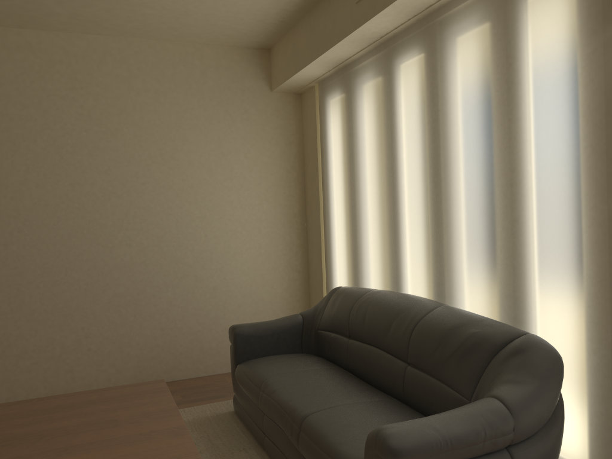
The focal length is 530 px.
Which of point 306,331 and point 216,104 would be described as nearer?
point 306,331

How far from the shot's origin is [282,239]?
508cm

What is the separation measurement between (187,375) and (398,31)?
3349 millimetres

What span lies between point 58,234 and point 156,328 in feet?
3.73

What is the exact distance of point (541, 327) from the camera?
8.12 ft

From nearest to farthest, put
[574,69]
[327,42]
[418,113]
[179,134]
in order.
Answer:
1. [574,69]
2. [418,113]
3. [327,42]
4. [179,134]

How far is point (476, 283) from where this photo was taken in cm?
288

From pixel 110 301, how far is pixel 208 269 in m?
0.87

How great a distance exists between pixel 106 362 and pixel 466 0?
385cm

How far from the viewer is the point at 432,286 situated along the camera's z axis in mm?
3257

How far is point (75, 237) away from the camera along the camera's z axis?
4.39 metres

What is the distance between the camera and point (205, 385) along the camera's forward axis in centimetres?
455

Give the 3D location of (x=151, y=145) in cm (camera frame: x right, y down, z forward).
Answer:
(-135, -73, 462)

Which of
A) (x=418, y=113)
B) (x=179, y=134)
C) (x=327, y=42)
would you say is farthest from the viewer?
(x=179, y=134)

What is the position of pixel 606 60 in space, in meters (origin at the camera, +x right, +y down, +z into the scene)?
(1.19, -0.67, 2.10)

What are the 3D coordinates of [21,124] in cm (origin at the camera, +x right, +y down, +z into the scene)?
(-228, -84, 424)

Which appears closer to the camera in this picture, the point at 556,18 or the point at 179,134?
the point at 556,18

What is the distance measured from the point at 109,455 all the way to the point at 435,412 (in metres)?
1.46

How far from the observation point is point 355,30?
343cm

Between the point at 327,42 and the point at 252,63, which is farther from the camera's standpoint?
the point at 252,63

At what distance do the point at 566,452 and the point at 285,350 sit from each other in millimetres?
1992

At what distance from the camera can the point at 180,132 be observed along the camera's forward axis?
4.71 m

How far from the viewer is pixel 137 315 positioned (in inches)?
180
